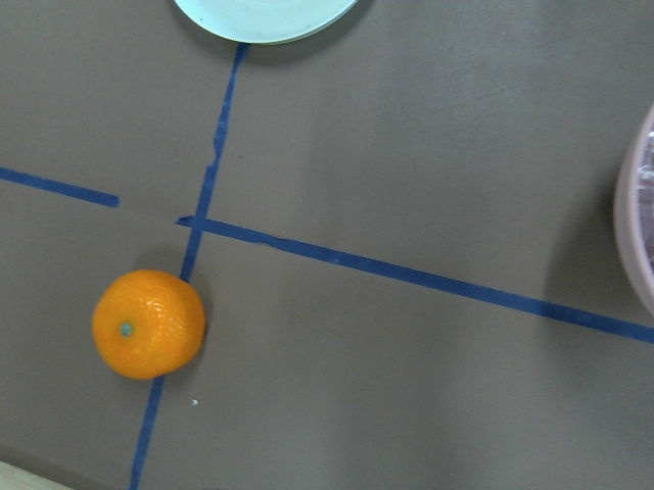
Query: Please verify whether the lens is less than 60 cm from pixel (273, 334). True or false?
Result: True.
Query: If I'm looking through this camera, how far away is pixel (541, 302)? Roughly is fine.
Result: Around 32 cm.
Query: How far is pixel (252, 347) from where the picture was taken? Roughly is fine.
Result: Around 35 cm.
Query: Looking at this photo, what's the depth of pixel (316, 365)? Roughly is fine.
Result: Around 34 cm.
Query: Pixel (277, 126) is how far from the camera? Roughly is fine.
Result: Around 36 cm.
